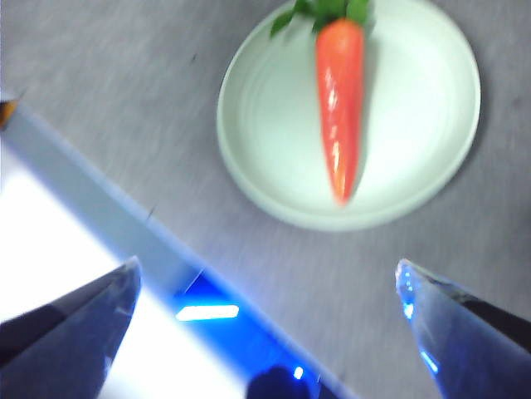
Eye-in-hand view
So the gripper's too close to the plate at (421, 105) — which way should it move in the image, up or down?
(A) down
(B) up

A

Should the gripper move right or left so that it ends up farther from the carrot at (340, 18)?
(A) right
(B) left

B

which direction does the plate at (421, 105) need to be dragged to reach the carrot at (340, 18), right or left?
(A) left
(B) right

A

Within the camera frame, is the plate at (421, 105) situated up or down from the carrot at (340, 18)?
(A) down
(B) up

A

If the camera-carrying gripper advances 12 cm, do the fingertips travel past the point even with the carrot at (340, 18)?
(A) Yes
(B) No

B

